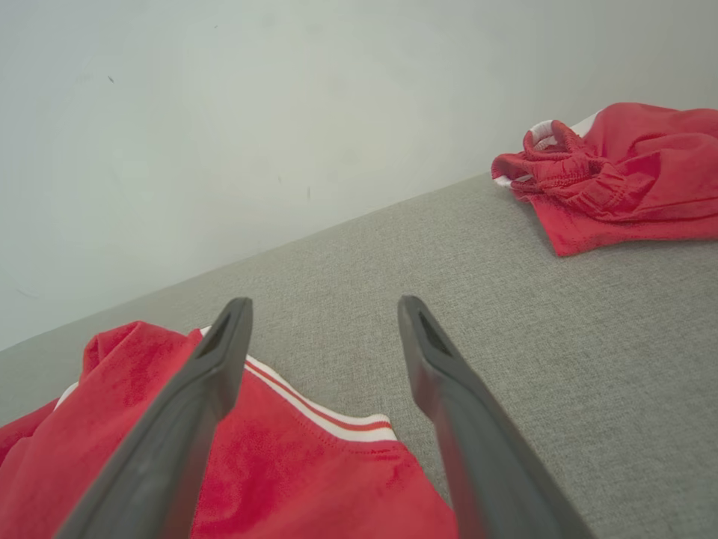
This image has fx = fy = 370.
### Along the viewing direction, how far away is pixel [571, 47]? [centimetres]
45.6 centimetres from the camera.

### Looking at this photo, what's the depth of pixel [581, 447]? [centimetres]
About 14.5 centimetres.

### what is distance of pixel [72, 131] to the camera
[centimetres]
I'd estimate 47.5 centimetres.

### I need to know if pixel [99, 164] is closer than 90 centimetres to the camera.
Yes.

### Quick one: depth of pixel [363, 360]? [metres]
It's about 0.213 metres away.

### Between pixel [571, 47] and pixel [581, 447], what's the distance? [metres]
Approximately 0.495 metres.

